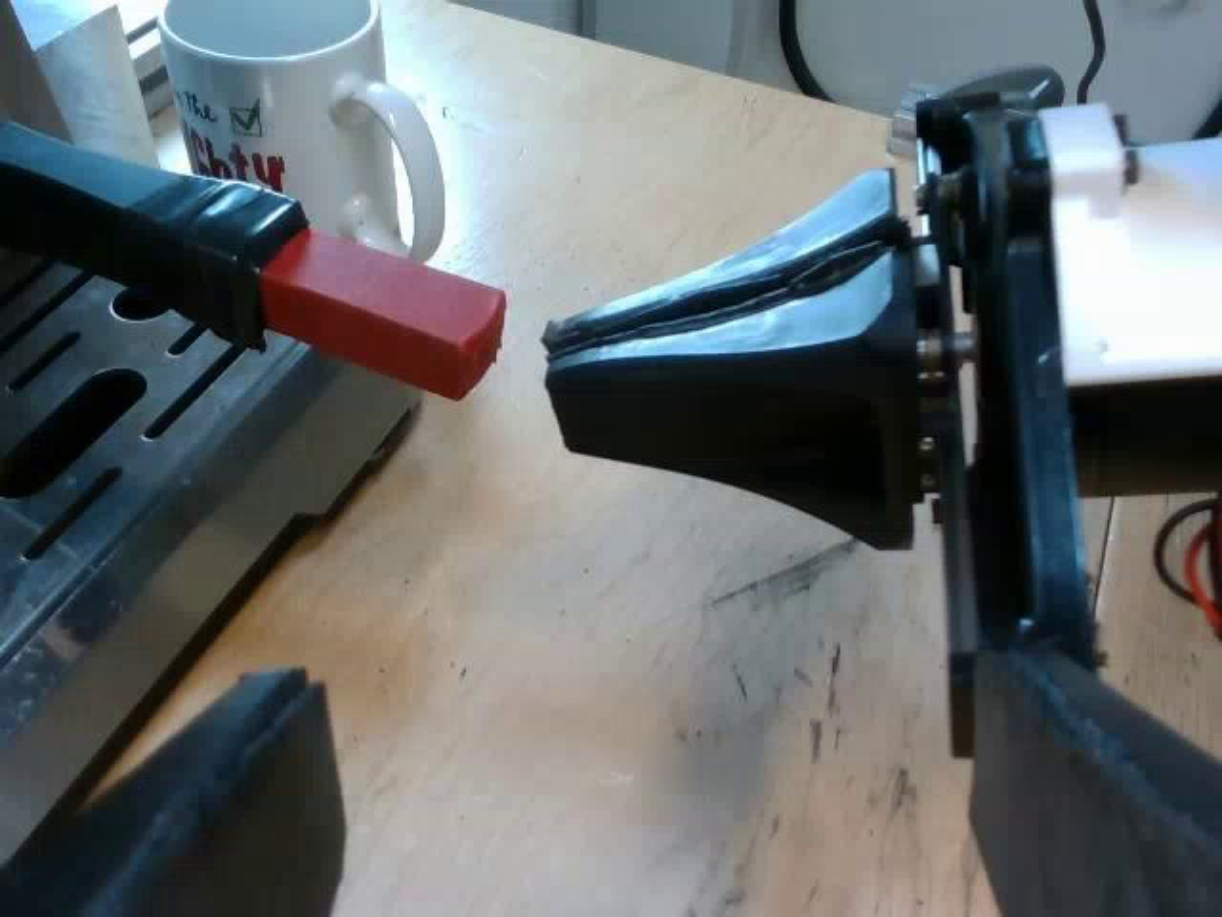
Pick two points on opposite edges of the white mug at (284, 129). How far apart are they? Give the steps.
Actual span: about 9.7 cm
Edge pixels: (184, 129), (428, 129)
Span in pixels = 428 - 184 = 244 px
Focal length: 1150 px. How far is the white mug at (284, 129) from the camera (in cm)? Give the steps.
Depth = focal length * actual span / span in pixels = 1150 * 9.7 / 244 = 45.7 cm
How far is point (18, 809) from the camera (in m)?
0.28
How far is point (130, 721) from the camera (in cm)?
33.4
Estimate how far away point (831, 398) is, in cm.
18.8
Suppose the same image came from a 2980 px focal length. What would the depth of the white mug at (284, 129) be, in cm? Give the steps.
Depth = focal length * actual span / span in pixels = 2980 * 9.7 / 244 = 118.5 cm
